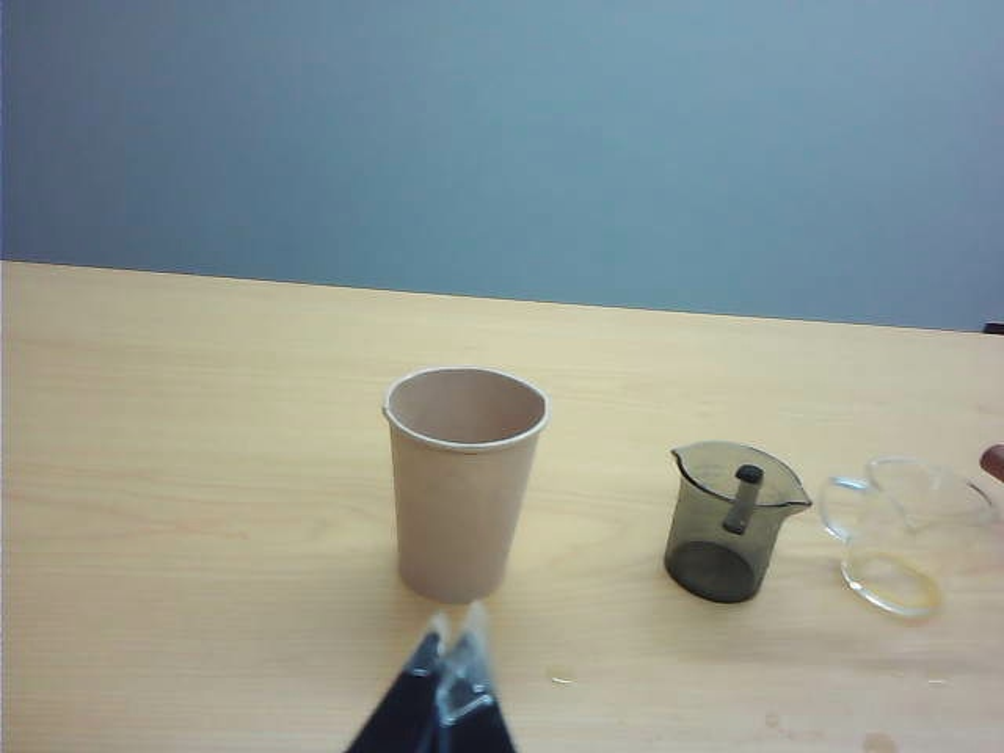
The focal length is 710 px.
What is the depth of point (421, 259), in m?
0.708
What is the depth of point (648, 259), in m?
0.722
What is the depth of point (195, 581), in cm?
33.0
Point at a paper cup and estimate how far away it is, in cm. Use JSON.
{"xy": [465, 424], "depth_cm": 34.6}
